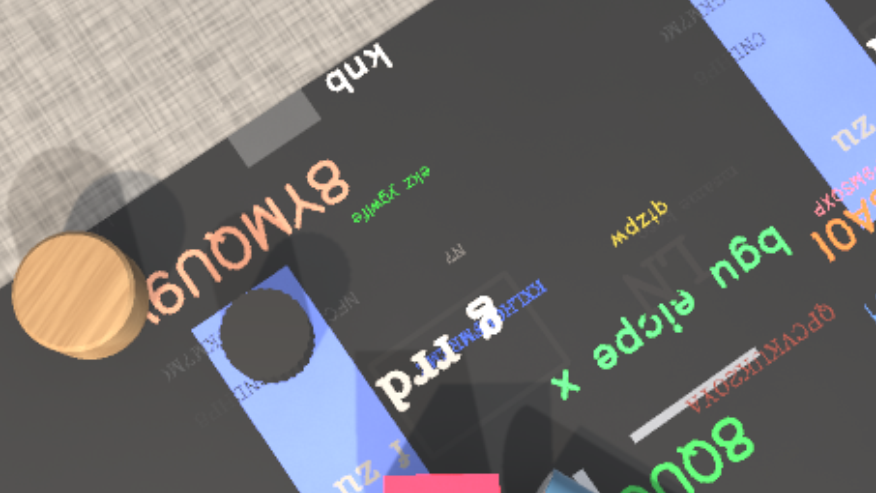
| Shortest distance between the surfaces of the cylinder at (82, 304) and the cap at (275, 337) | 1.0 inches |
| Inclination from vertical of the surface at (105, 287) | 90 deg |
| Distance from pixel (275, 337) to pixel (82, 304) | 2.1 inches |
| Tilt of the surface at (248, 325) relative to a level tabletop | 0 deg |
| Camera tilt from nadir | 10 deg |
